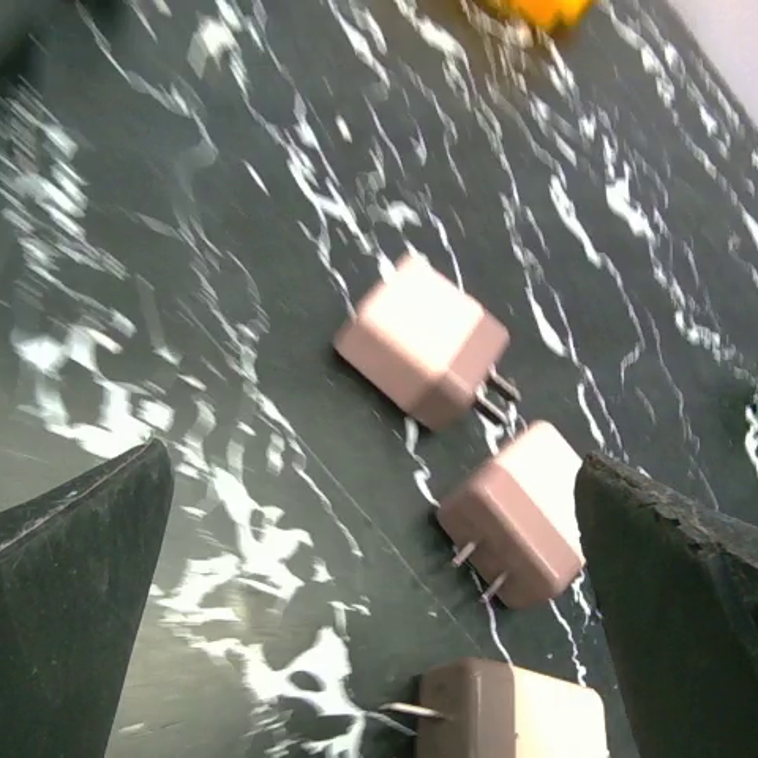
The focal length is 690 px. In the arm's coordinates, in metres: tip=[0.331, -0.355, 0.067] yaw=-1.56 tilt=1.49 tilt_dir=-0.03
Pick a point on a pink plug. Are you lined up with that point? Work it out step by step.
Pink plug: pixel (425, 340)
Where the gripper would land if it went straight down: (277, 546)
Offset right in the image: about 0.033 m
Offset up in the image: about 0.065 m
Image right, in the arm's axes = (cos(yaw), sin(yaw)) = (cos(-1.56), sin(-1.56)) = (0.011, -1.000)
Image up, in the arm's axes = (-sin(yaw), cos(yaw)) = (1.000, 0.011)
Move = offset right * image right + offset up * image up = 0.033 * (0.011, -1.000) + 0.065 * (1.000, 0.011) = (0.065, -0.032) m
Target = tip + move = (0.331, -0.355) + (0.065, -0.032) = (0.396, -0.387) m
Distance to move = sqrt(0.065^2 + (-0.032)^2) = 0.072 m
Lined up (within 0.02 m)? 0.072 >= 0.02, so no
